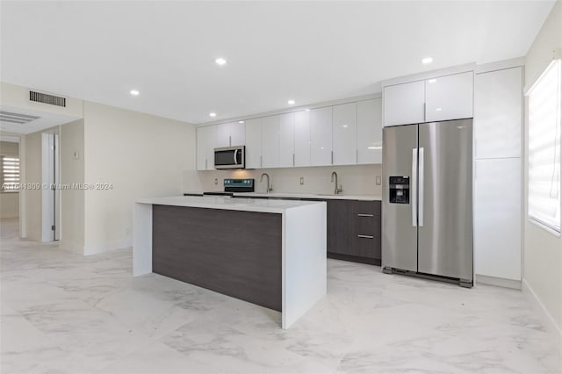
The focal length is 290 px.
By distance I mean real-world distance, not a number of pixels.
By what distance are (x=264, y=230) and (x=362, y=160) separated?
2.24 m

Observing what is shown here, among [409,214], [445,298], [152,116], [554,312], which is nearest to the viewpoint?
[554,312]

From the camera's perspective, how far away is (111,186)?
460 cm

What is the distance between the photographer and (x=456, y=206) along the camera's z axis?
3.03m

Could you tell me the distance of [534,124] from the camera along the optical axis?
259 centimetres

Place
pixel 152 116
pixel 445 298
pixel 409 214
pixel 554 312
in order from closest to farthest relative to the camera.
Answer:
pixel 554 312 < pixel 445 298 < pixel 409 214 < pixel 152 116

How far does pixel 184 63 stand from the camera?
9.76 feet

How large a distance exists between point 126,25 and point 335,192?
3.38 meters

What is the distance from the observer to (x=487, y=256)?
3057 millimetres

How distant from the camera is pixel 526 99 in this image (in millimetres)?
2799

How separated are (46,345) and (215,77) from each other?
9.42ft

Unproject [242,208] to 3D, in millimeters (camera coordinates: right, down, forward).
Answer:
(-315, 178, 2379)

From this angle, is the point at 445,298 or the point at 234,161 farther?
the point at 234,161

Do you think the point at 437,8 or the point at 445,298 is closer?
the point at 437,8

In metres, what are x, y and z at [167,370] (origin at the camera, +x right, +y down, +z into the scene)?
(-0.65, 1.05, 1.65)

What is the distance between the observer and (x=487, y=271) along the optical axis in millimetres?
3062

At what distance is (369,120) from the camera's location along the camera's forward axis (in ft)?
13.3

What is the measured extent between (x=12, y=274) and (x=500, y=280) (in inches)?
216

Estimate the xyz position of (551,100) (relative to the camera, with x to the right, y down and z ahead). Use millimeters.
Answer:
(2017, -644, 2146)

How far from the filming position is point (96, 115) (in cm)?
442

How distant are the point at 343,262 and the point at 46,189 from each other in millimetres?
5488

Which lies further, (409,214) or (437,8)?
(409,214)

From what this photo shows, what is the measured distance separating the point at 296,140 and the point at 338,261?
2010mm
